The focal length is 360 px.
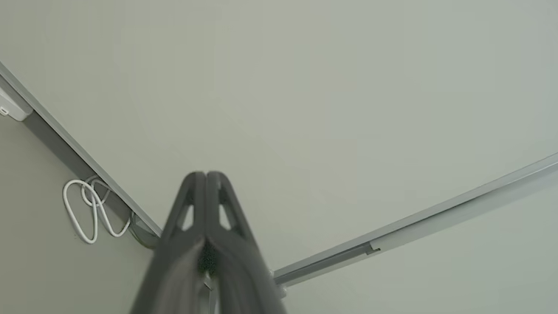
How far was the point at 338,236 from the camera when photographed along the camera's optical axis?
0.907 m

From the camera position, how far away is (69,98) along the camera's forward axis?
669 millimetres

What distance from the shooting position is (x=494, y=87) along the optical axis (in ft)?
2.440

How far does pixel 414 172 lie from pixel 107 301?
701 mm

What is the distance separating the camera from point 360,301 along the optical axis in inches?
40.48

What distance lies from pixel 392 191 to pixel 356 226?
0.119m

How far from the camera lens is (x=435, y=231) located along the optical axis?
0.916 metres

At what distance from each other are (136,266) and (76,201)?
0.215 m

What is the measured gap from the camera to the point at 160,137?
0.733 m

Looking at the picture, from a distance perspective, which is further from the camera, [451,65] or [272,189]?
[272,189]

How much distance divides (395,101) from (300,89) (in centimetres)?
18.5

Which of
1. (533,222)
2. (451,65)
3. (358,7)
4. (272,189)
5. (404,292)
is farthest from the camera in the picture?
(404,292)

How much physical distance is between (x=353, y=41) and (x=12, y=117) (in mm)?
701

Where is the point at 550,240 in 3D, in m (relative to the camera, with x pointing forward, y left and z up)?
(0.948, -0.635, -0.198)

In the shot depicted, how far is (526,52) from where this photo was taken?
0.714 metres

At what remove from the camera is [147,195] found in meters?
0.803

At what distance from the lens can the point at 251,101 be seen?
71.1cm

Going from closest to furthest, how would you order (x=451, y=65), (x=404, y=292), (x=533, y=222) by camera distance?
(x=451, y=65) < (x=533, y=222) < (x=404, y=292)

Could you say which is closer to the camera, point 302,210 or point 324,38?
point 324,38

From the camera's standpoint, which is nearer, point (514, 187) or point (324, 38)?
point (324, 38)

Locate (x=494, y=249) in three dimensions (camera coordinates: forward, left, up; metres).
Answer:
(0.954, -0.512, -0.223)

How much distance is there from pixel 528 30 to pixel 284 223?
23.38 inches

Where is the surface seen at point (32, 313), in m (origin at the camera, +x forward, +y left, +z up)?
(0.529, 0.404, -0.261)
